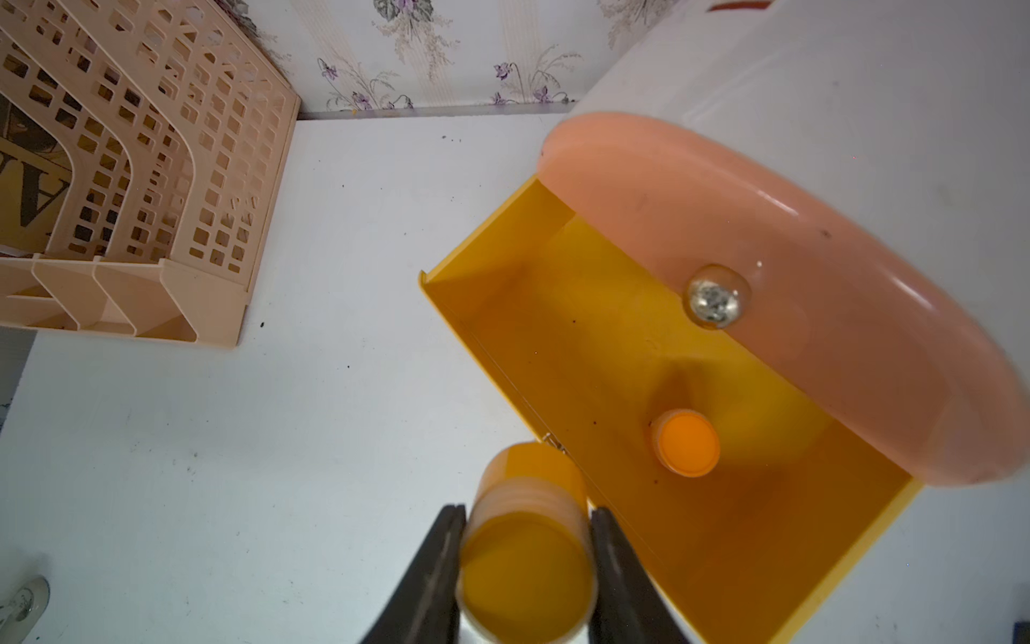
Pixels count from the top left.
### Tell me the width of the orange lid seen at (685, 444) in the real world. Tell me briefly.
It measures about 35 mm.

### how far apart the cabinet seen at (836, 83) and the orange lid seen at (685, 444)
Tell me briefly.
Roughly 158 mm.

